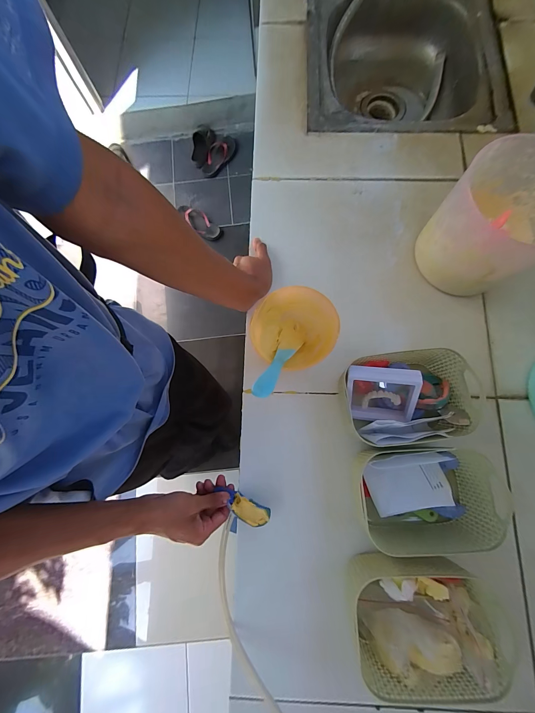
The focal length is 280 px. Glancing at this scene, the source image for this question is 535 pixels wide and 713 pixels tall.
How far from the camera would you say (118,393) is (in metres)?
0.318

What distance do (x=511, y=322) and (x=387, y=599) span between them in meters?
0.447

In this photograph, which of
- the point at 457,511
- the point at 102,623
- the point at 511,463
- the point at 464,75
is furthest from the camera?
the point at 102,623

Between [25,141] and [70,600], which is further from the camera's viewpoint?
[70,600]

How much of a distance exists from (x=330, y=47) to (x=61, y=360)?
0.817 meters

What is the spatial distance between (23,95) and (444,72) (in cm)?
95.1

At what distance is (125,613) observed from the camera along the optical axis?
113.5 centimetres

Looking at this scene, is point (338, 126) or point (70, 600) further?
point (70, 600)

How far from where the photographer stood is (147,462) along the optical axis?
559mm

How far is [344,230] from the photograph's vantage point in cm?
51.4

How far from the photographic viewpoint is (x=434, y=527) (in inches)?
15.28

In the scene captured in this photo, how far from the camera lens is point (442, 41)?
66.5cm

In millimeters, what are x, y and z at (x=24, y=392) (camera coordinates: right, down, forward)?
(-190, 28, 222)

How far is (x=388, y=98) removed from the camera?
718 mm

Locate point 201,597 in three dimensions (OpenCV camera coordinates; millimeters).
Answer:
(-272, 995, 1174)

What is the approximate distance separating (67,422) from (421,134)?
29.62 inches

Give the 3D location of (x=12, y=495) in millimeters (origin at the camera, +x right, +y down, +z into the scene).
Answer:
(-263, 143, 293)

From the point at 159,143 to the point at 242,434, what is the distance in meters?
1.734

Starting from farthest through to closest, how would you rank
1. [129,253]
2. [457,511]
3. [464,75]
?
[464,75] > [457,511] > [129,253]

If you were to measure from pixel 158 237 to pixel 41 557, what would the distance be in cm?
37.2

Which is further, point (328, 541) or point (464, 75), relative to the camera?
point (464, 75)

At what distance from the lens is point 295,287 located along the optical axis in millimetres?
396

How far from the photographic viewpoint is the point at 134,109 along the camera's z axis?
4.791 ft
